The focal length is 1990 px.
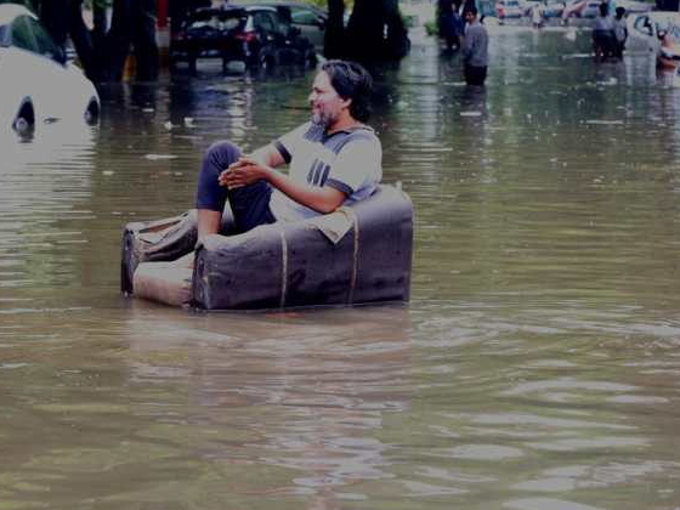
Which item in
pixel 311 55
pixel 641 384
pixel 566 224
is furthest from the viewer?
pixel 311 55

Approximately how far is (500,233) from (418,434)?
5.85 m

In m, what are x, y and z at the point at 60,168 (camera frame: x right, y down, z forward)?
(-2.31, -0.72, 16.41)

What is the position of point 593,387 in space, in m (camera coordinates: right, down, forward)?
(0.92, 0.48, 7.24)

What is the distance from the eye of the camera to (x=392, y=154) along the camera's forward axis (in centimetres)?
1867

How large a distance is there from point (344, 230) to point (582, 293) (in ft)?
4.52

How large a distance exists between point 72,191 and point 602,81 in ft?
75.4

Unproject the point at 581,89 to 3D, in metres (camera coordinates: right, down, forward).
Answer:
(4.05, -2.78, 33.47)

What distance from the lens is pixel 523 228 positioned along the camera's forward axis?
40.8 feet

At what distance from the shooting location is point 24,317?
8.70 m

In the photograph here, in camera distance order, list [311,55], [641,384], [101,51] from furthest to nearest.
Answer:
[311,55] > [101,51] > [641,384]

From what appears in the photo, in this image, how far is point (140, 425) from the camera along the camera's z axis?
255 inches

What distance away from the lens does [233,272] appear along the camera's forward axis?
8811mm

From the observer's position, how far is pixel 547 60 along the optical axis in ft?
163

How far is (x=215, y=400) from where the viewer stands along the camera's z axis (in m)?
6.94

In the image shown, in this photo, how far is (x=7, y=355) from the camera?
25.5 ft

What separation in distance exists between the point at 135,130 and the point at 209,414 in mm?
15104

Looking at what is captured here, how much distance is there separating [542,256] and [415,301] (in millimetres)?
1847

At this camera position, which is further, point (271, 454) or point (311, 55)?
point (311, 55)

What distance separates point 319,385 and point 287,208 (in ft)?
6.92

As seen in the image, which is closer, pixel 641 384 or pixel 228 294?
pixel 641 384

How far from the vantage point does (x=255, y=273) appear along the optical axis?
8.81m

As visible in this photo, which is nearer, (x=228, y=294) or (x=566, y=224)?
(x=228, y=294)
